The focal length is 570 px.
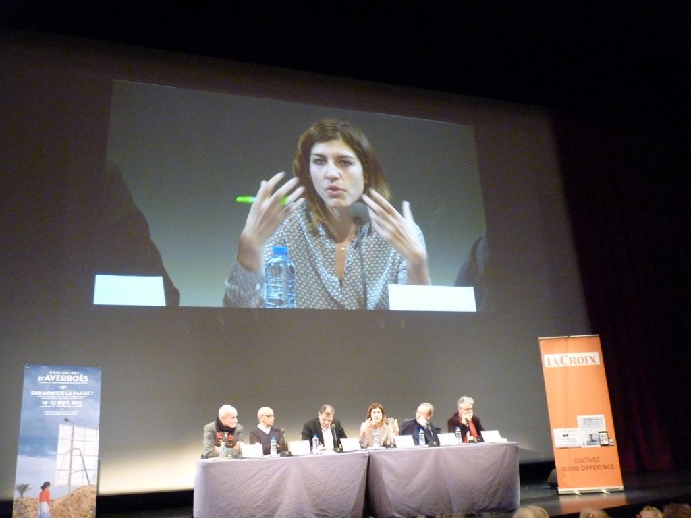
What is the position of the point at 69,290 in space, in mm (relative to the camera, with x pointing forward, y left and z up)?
(4133, 2003, -227)

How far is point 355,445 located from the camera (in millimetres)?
3336

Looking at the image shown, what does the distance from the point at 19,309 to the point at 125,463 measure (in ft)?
4.30

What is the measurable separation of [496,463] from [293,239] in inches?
88.3

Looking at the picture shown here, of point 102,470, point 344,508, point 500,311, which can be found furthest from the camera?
point 500,311

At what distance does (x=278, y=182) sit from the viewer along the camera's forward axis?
15.5 feet

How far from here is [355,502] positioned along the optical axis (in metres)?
3.16

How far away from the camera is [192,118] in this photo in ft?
15.4

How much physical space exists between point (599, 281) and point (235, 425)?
12.7ft

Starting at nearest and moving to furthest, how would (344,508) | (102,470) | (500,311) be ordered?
1. (344,508)
2. (102,470)
3. (500,311)

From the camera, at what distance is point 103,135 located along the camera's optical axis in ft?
14.7

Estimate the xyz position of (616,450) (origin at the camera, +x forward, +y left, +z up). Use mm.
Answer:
(3871, -1839, -1303)

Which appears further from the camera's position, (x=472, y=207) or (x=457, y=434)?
(x=472, y=207)

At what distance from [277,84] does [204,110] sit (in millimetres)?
745

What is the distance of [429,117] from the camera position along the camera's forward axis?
5.53m

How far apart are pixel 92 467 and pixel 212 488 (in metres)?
1.01

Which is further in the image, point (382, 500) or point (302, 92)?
point (302, 92)

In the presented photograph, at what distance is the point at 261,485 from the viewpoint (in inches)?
117

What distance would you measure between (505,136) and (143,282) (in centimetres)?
376

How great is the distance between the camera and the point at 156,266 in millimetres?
4305

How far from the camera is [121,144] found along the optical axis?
4484 millimetres

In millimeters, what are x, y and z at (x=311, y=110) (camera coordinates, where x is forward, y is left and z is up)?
(5105, 305, 1326)
